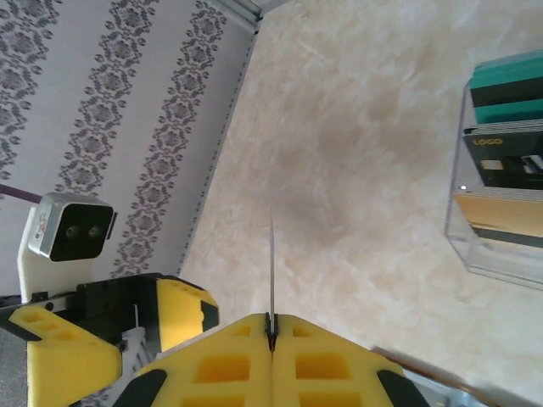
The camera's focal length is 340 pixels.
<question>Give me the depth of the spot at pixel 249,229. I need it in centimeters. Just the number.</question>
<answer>49.2</answer>
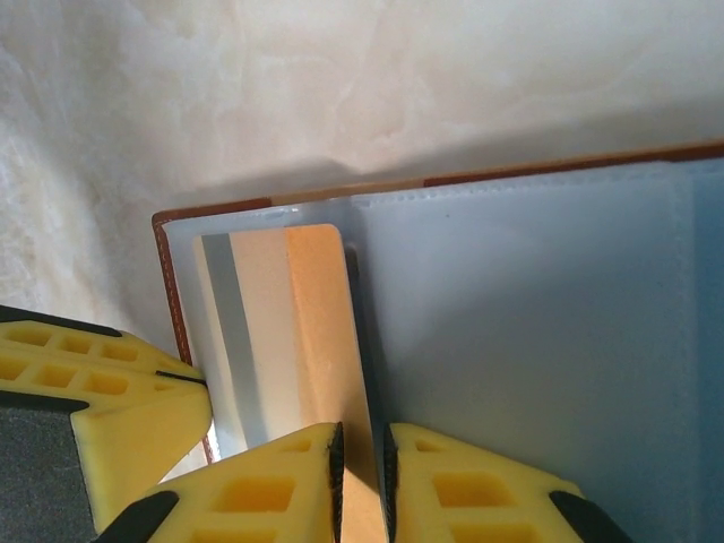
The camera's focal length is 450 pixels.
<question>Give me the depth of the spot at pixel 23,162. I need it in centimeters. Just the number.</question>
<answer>22.5</answer>
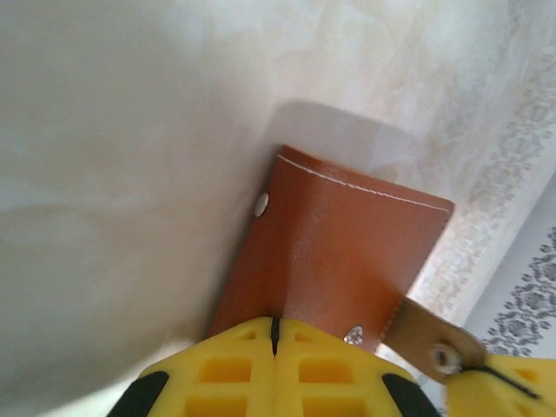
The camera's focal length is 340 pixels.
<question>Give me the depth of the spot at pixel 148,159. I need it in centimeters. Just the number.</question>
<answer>6.2</answer>
